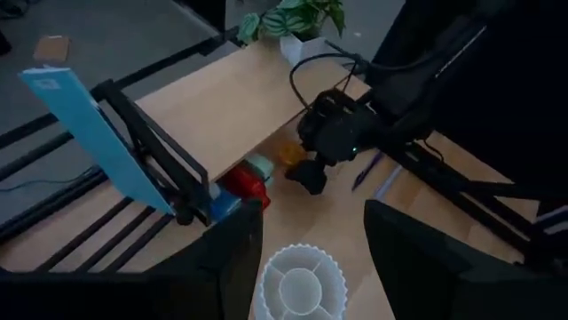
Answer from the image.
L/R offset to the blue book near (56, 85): 10.5 inches to the left.
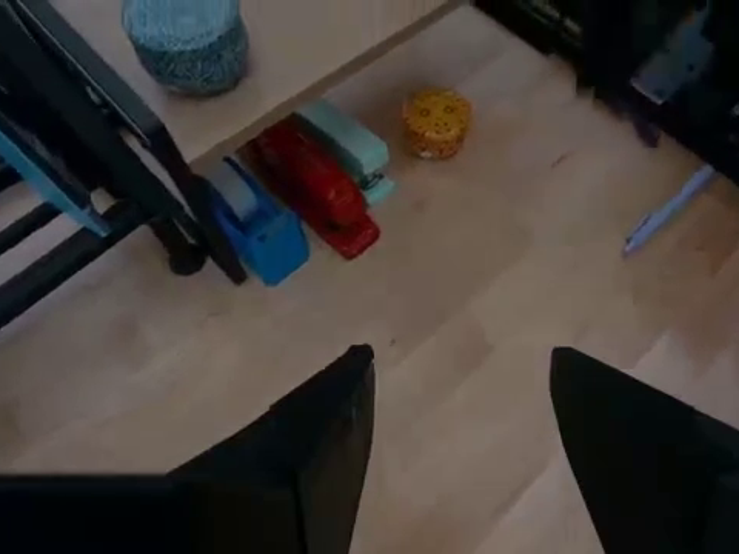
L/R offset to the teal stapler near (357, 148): 2.3 inches to the left.
